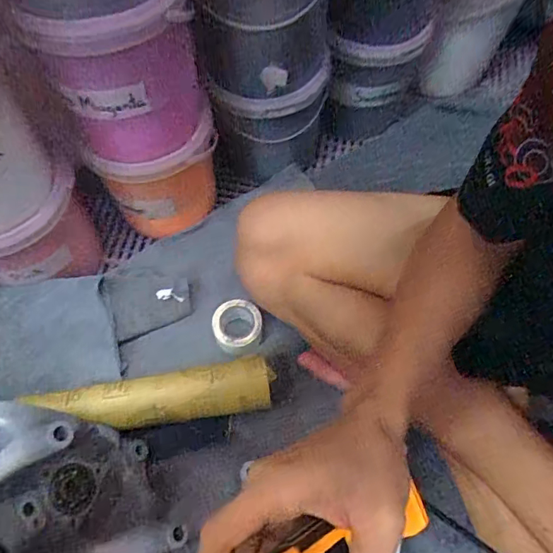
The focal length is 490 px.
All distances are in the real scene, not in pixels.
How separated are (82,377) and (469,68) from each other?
70.8cm

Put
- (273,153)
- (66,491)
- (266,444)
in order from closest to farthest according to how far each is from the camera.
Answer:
(66,491) → (266,444) → (273,153)

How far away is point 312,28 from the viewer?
0.520 m

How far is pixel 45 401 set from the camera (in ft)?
1.695

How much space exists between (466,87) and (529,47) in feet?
0.408

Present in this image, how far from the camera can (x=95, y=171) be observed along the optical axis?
530 mm

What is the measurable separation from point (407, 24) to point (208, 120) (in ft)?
0.874

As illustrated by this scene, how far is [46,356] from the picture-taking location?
1.863 feet

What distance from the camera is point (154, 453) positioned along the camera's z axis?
544 millimetres

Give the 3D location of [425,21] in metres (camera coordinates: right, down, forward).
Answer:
(0.184, -0.317, 0.609)

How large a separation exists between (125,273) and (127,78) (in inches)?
10.90

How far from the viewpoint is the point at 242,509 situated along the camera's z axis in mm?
262

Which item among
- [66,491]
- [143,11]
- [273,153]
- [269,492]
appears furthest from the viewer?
[273,153]

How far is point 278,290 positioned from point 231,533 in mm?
285

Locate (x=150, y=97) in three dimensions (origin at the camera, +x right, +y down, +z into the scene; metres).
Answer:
(-0.120, -0.171, 0.469)

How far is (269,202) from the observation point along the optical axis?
0.519 metres

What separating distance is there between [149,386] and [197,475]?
0.114 metres

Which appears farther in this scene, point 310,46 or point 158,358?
point 158,358

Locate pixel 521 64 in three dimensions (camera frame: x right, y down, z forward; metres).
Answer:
(0.408, -0.354, 0.818)

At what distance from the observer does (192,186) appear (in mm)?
607

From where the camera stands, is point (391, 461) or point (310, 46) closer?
point (391, 461)

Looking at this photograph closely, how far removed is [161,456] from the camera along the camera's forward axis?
21.44 inches

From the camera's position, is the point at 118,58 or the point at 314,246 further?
the point at 314,246
